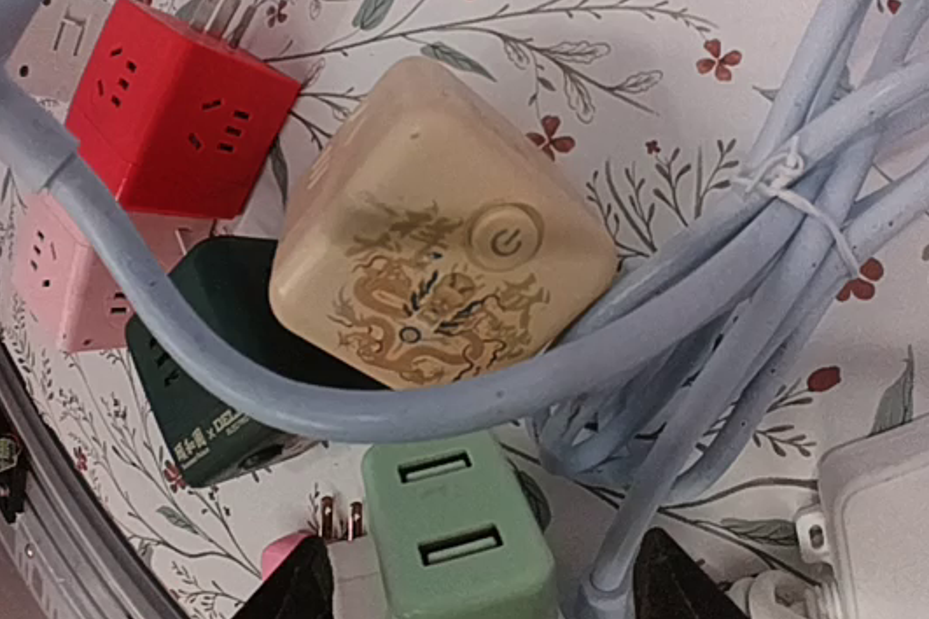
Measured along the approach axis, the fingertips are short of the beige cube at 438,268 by 39 mm.
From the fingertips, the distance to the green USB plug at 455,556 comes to 13 mm.
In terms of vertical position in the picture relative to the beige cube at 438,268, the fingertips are further down.
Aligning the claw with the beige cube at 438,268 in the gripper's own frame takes 8 mm to the left and 38 mm up.
